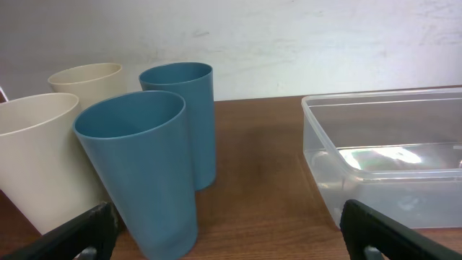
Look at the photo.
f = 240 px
Could you check if the cup @ (190, 73) is to the left or right of the container @ (382, 136) in this image?
=> left
To head to the container @ (382, 136), should the cup @ (190, 73) move down or up in the image?
=> down
